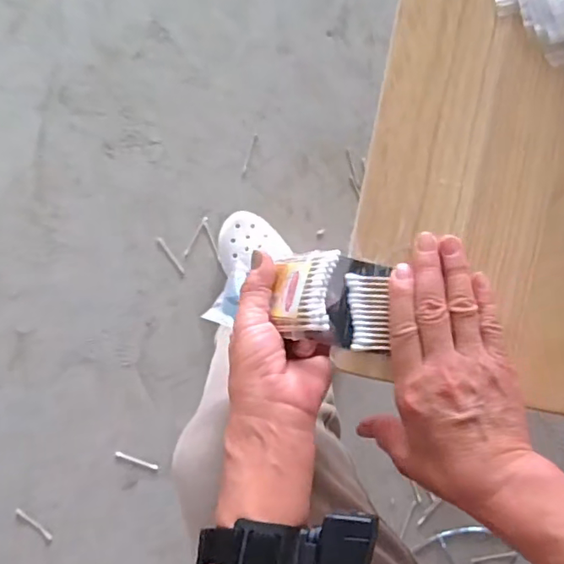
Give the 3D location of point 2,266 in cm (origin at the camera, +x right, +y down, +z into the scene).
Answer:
(-45.8, -1.6, 99.6)

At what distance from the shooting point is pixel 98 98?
3.351 ft

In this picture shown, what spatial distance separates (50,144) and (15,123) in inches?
2.58

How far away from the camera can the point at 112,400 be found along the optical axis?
908mm

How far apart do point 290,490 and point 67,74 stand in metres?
0.924

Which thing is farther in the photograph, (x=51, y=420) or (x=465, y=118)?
(x=51, y=420)

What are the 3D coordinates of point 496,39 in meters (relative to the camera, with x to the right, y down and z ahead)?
(0.159, -0.176, 0.392)

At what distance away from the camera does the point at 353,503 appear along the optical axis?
0.400 m

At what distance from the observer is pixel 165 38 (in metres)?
1.038

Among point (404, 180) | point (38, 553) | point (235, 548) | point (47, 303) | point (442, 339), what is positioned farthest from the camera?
point (47, 303)

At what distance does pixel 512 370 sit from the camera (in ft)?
1.058

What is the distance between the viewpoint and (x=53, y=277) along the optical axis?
982 mm

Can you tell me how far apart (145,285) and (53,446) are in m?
0.301

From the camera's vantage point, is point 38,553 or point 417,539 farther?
point 38,553

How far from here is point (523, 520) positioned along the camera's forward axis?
10.76 inches

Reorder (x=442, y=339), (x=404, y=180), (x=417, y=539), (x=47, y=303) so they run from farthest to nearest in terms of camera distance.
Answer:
(x=47, y=303), (x=417, y=539), (x=404, y=180), (x=442, y=339)

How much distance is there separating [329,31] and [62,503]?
908 mm

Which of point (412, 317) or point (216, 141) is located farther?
point (216, 141)

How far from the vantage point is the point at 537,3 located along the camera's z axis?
1.250 ft

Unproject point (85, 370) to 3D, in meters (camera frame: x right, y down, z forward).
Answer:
(-0.323, 0.157, 0.956)

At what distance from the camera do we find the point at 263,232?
34.33 inches

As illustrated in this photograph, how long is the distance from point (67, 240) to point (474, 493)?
0.863 m

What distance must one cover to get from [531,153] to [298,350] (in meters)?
0.219
